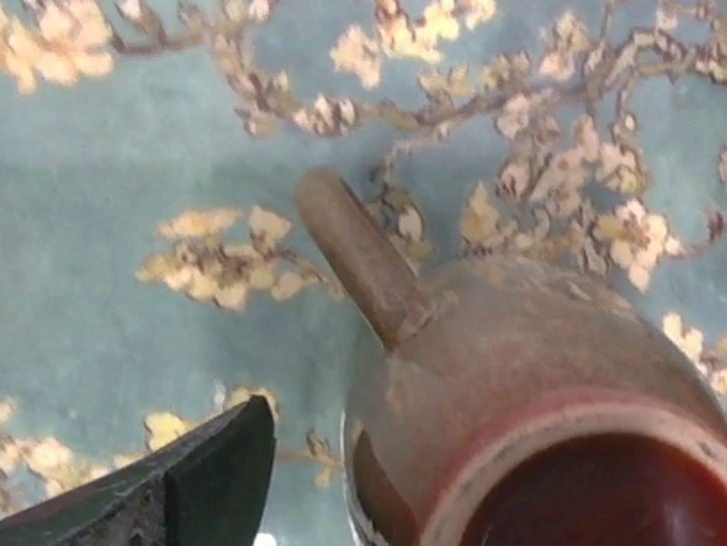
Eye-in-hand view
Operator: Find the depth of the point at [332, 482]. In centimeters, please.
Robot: 16.9 cm.
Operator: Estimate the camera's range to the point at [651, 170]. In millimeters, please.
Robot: 161 mm.
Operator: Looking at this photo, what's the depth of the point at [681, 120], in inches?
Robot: 6.3 in.
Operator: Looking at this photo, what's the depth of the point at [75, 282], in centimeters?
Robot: 17.0 cm.
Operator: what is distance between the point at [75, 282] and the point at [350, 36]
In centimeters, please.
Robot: 7.5 cm.
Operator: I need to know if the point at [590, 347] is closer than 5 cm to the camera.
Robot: Nope.
